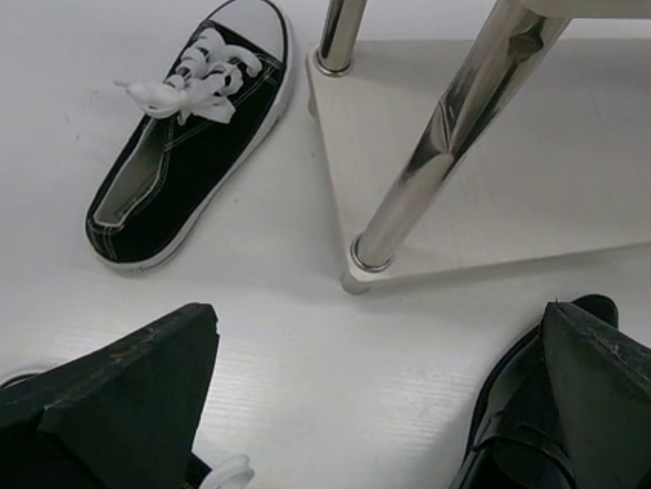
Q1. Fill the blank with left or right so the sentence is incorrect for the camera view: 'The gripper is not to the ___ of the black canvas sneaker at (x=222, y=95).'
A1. right

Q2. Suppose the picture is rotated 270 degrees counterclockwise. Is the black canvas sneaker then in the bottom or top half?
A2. top

